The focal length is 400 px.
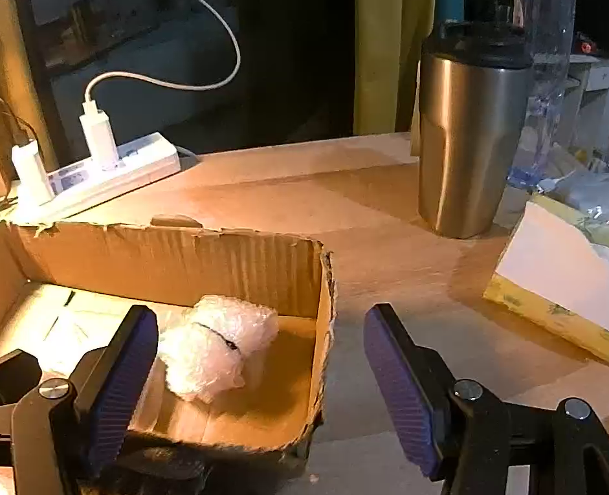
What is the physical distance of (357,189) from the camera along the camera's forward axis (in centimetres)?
39.0

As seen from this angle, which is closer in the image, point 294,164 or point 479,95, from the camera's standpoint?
point 479,95

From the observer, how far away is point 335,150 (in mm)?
450

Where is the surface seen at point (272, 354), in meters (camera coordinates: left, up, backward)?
(0.019, -0.068, -0.245)

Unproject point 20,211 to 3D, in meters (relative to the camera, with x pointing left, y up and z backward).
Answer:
(0.298, 0.031, -0.342)

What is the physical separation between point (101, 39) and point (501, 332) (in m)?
0.779

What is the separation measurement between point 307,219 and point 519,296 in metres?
0.195

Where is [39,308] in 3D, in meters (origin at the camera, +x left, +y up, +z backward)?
(0.209, -0.054, -0.265)

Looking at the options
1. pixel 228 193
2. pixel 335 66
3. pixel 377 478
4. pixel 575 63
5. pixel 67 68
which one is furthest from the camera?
pixel 575 63

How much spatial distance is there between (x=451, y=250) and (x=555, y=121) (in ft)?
0.600

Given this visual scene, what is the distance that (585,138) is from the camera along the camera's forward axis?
1.409 metres

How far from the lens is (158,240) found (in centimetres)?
24.3

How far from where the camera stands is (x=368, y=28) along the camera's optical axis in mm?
739

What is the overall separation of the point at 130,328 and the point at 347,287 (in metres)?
0.210

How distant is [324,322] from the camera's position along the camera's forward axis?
0.199 meters

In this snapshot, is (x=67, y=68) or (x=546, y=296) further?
(x=67, y=68)

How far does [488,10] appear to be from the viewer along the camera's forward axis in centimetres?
110.8

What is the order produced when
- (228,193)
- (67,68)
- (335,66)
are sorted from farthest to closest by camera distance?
(335,66) → (67,68) → (228,193)

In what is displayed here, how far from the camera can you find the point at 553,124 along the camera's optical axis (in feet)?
1.093

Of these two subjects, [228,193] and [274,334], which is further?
[228,193]

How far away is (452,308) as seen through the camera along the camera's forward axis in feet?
0.896

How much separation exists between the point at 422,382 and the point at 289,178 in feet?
1.127

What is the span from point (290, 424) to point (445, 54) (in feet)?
0.833
